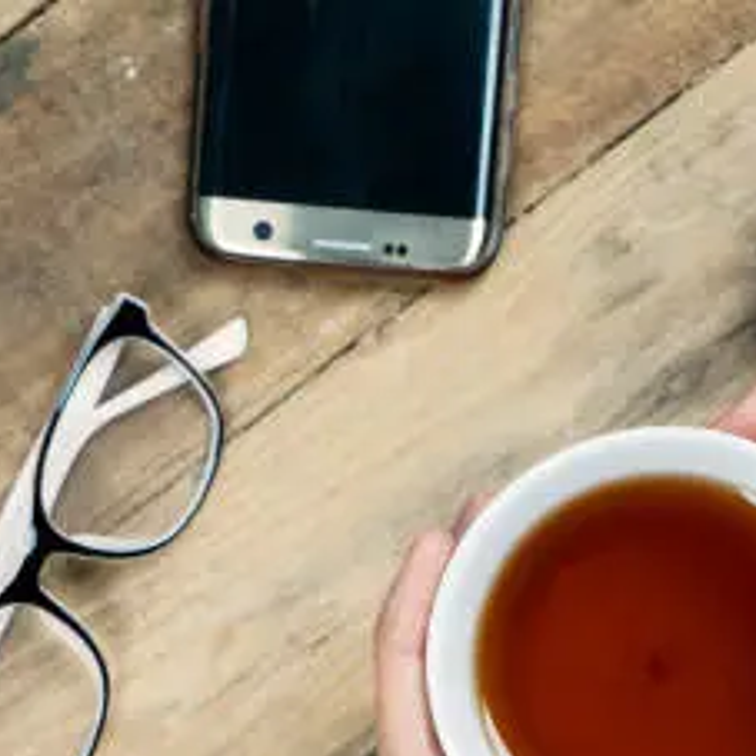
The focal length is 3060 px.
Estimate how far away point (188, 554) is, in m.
0.71
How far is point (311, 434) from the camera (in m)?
0.71
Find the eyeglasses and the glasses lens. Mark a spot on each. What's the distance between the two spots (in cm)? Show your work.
Eyeglasses: at (18, 624), depth ≈ 70.5 cm
Glasses lens: at (131, 451), depth ≈ 71.0 cm
Offset in the image plane ≈ 4.8 cm
Depth offset = 71.0 - 70.5 = 0.5 cm
Straight-line distance = √(offset in the image plane² + depth offset²) = √(4.8² + 0.5²) = 4.8 cm
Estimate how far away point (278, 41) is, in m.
0.70
